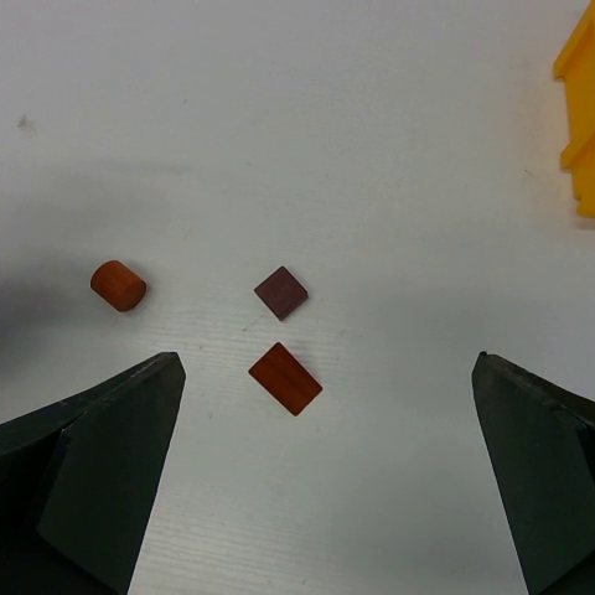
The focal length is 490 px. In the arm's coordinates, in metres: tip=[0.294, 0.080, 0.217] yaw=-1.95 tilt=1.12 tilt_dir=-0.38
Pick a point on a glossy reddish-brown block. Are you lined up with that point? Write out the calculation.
Glossy reddish-brown block: pixel (283, 377)
Spot straight below the gripper: (331, 400)
Gap right in the picture ~ -0.034 m
Gap up in the picture ~ 0.015 m
Picture right, in the arm's axes = (cos(yaw), sin(yaw)) = (cos(-1.95), sin(-1.95)) = (-0.370, -0.929)
Picture up, in the arm's axes = (-sin(yaw), cos(yaw)) = (0.929, -0.370)
Move = gap right * picture right + gap up * picture up = -0.034 * (-0.370, -0.929) + 0.015 * (0.929, -0.370) = (0.027, 0.026) m
New position = tip + move = (0.294, 0.080) + (0.027, 0.026) = (0.321, 0.106) m
Length of the move = sqrt(0.027**2 + 0.026**2) = 0.037 m
Lined up (within 0.02 m)? 0.037 >= 0.02, so no
